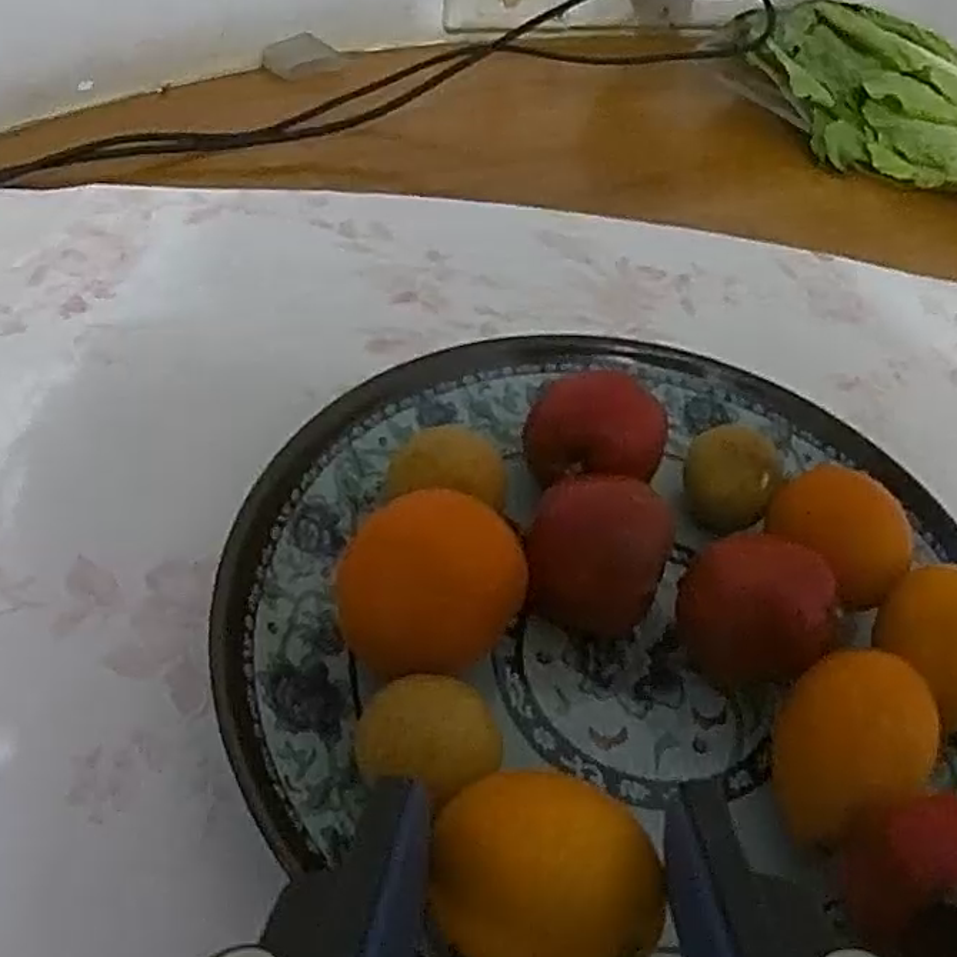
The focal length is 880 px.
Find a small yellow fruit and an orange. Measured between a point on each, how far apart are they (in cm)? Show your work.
Small yellow fruit: at (459, 459), depth ≈ 17.6 cm
Orange: at (434, 567), depth ≈ 14.7 cm
Difference in the image plane ≈ 2.2 cm
Depth difference = 17.6 - 14.7 = 2.9 cm
Straight-line distance = sqrt(difference in the image plane^2 + depth difference^2) = sqrt(2.2^2 + 2.9^2) = 3.6 cm
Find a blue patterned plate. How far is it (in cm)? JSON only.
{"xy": [617, 716], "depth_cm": 17.1}
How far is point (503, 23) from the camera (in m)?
0.440
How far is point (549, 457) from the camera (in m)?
0.186
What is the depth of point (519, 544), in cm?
16.1
